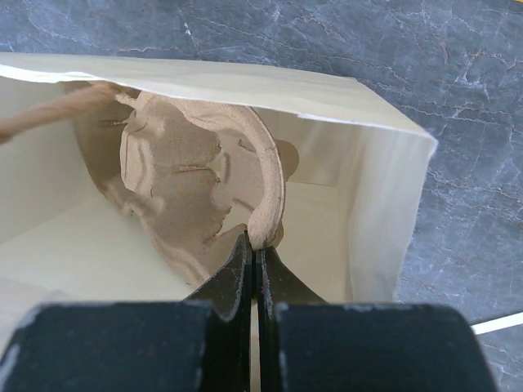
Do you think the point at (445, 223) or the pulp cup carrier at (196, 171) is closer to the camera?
The pulp cup carrier at (196, 171) is closest.

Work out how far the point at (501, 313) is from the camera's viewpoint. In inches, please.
Depth: 13.7 in.

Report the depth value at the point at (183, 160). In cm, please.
The depth is 18.1 cm.

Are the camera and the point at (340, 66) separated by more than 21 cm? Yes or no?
Yes

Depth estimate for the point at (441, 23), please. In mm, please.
Approximately 280 mm.

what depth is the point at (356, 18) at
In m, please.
Approximately 0.291 m.

